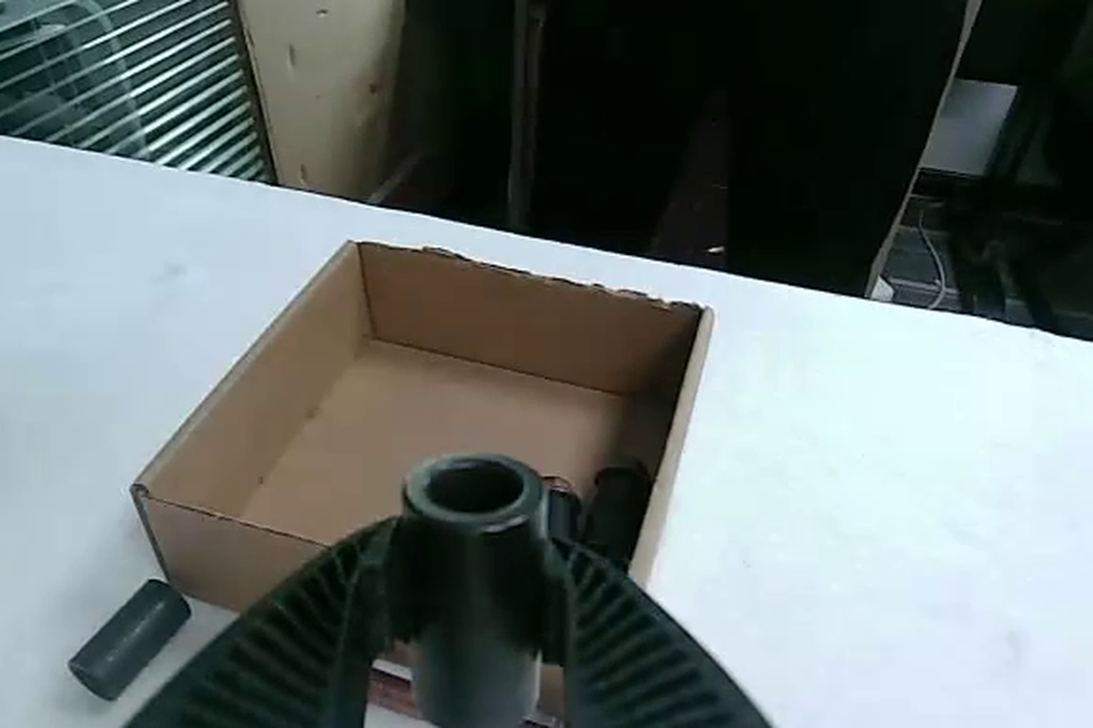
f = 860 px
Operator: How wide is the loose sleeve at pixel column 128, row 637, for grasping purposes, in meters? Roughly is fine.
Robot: 0.02 m wide.
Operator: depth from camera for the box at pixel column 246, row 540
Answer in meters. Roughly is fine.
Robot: Around 0.26 m.
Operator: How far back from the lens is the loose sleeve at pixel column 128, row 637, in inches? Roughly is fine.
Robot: Looks like 10 in.
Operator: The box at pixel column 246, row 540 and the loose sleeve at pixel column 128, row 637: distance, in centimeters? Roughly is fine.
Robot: Best guess: 5 cm.
